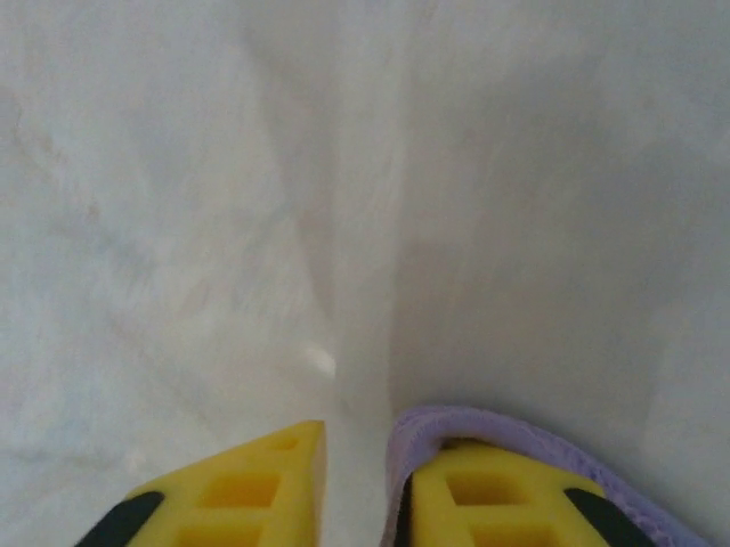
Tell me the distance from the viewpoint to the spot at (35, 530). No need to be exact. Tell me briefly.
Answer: The spot at (35, 530) sits 0.16 metres from the camera.
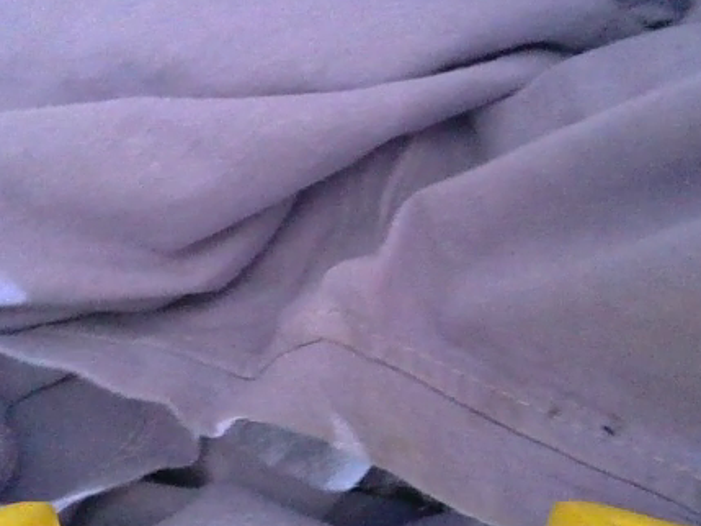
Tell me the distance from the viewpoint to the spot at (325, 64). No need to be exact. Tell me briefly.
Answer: The spot at (325, 64) sits 0.14 metres from the camera.
